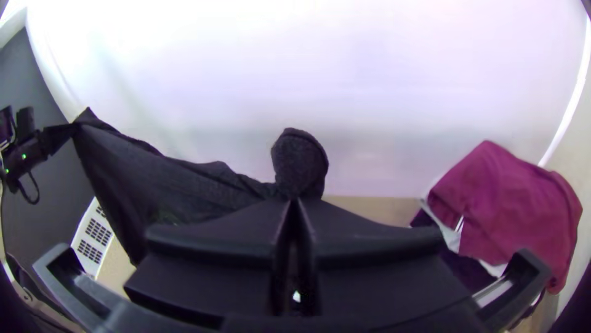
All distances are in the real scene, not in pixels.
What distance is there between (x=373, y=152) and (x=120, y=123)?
93.5cm

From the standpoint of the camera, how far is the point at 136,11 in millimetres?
309

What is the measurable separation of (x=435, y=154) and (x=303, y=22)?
0.410m

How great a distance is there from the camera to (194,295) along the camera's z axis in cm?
2.8

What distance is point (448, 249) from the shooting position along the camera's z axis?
0.216 meters

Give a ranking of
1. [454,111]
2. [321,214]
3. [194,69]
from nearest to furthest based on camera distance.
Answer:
[321,214]
[454,111]
[194,69]

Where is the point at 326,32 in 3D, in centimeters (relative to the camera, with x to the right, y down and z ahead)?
(5.0, -17.9, 31.6)

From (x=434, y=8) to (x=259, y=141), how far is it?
1.623ft

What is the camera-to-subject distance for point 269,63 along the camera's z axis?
38.2 cm

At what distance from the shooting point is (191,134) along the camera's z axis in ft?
1.976

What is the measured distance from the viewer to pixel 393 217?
0.406m

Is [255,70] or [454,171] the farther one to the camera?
[255,70]

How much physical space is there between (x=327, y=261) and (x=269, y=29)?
370 mm

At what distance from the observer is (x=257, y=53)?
37.2cm

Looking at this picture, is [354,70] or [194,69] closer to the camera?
[354,70]

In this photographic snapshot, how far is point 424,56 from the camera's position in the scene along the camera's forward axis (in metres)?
0.296

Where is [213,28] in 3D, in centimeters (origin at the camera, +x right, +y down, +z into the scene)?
(-15.7, -21.6, 34.1)

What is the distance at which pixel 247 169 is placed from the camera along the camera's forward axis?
2.153ft

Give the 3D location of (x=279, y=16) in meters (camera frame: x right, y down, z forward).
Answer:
(-0.028, -0.208, 0.310)

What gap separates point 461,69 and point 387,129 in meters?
0.209

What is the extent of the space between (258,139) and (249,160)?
11.0 cm

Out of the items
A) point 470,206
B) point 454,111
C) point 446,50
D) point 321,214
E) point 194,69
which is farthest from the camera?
point 194,69
